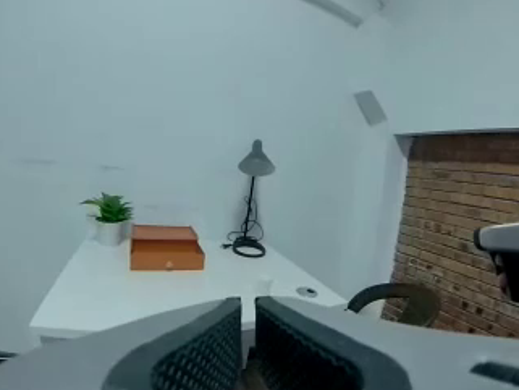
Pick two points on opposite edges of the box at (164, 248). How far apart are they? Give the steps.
True size: about 25.7 cm
Opposite edges: (131, 248), (201, 248)
Apparent size = 201 - 131 = 70 px
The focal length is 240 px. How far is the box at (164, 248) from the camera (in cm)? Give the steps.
Depth = focal length * true size / apparent size = 240 * 25.7 / 70 = 88.1 cm
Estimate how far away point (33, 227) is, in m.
0.83
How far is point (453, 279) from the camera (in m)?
1.03
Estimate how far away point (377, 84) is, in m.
1.32
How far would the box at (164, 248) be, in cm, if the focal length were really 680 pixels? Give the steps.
Depth = focal length * true size / apparent size = 680 * 25.7 / 70 = 249.7 cm
